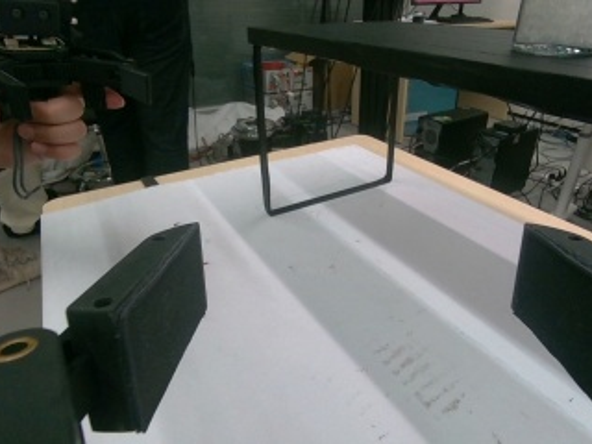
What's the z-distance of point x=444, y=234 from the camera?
39.9 cm.
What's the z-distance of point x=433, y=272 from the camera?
34.1 cm.
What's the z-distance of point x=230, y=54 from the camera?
348.8 cm.
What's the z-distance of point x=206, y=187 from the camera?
50.9 cm.
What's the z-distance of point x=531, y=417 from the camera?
22.1 cm.
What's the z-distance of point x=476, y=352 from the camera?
26.3 cm.
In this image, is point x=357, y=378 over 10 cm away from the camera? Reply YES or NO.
YES.
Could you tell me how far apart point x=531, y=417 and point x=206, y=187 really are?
40.9 cm.
